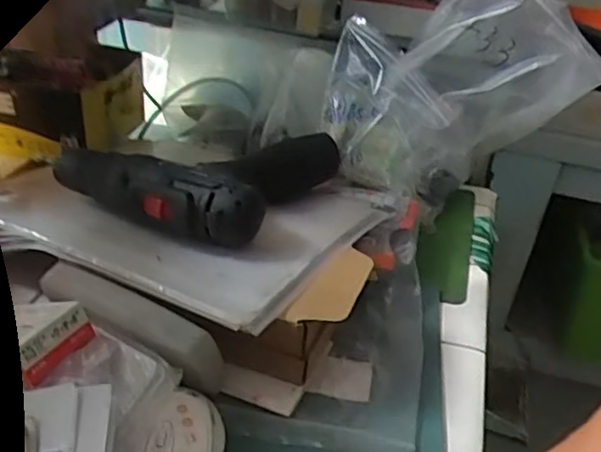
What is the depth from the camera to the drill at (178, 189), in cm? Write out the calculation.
Edge pixels: (54, 178), (339, 162)
Real size parallel to the image plane ≈ 25.0 cm
Size in the image = √((339 - 54)² + (178 - 162)²) = 285 px
Focal length ≈ 630 px
Depth = focal length · real size / size in the image = 630 · 25.0 / 285 = 55.3 cm
